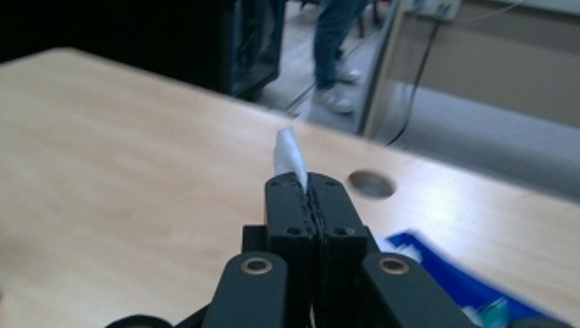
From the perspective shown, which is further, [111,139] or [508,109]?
[508,109]

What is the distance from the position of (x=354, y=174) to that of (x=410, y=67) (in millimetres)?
1202

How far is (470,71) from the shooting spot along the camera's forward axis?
55.68 inches

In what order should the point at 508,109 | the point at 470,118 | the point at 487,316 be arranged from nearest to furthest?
the point at 487,316 < the point at 508,109 < the point at 470,118

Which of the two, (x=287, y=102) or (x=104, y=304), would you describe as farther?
(x=287, y=102)

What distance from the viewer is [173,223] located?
1.057 ft

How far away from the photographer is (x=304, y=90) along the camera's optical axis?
2.135 meters

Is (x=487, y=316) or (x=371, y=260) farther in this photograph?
(x=487, y=316)

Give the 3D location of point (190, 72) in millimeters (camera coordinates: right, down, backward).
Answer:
(-386, -354, -1480)

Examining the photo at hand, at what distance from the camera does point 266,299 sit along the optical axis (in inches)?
2.35

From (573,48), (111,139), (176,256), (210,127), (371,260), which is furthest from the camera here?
(573,48)

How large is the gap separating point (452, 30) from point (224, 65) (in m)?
0.826

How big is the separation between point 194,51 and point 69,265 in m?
1.278

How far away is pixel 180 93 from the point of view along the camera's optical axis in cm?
53.0

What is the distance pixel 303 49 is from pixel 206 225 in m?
2.532

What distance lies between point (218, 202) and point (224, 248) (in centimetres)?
5.7

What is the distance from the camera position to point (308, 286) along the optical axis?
0.079m

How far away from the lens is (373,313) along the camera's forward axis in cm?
6.3

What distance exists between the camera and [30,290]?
253mm

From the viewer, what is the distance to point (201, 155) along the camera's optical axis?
413 millimetres

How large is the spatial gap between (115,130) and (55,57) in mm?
265

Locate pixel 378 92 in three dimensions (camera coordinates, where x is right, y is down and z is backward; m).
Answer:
(0.361, -0.294, -1.600)

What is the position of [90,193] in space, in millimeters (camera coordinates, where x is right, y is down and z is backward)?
(-184, 27, -341)
